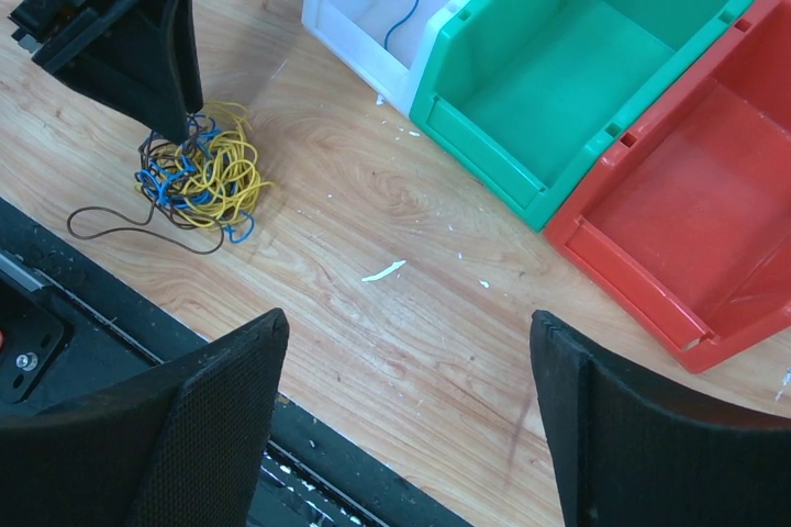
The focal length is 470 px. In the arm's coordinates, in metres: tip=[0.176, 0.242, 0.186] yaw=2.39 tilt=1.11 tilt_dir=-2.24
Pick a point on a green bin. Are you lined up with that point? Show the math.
Green bin: pixel (547, 71)
Where the gripper would land if lowered straight down: (462, 351)
Error right in the image ~ 0.066 m
Error up in the image ~ 0.200 m
Image right, in the arm's axes = (cos(yaw), sin(yaw)) = (cos(2.39), sin(2.39)) = (-0.731, 0.683)
Image up, in the arm's axes = (-sin(yaw), cos(yaw)) = (-0.683, -0.731)
Move = error right * image right + error up * image up = 0.066 * (-0.731, 0.683) + 0.200 * (-0.683, -0.731) = (-0.185, -0.101) m
New position = tip + move = (0.176, 0.242) + (-0.185, -0.101) = (-0.009, 0.141) m
Distance to move = sqrt((-0.185)**2 + (-0.101)**2) = 0.211 m
Lined up (within 0.02 m)? 0.211 >= 0.02, so no
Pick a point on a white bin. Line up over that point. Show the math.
White bin: pixel (349, 24)
Where the gripper would land if lowered straight down: (462, 351)
Error right in the image ~ -0.072 m
Error up in the image ~ 0.225 m
Image right, in the arm's axes = (cos(yaw), sin(yaw)) = (cos(2.39), sin(2.39)) = (-0.731, 0.683)
Image up, in the arm's axes = (-sin(yaw), cos(yaw)) = (-0.683, -0.731)
Move = error right * image right + error up * image up = -0.072 * (-0.731, 0.683) + 0.225 * (-0.683, -0.731) = (-0.101, -0.214) m
New position = tip + move = (0.176, 0.242) + (-0.101, -0.214) = (0.075, 0.028) m
Distance to move = sqrt((-0.101)**2 + (-0.214)**2) = 0.237 m
Lined up already (within 0.02 m)? 0.237 >= 0.02, so no
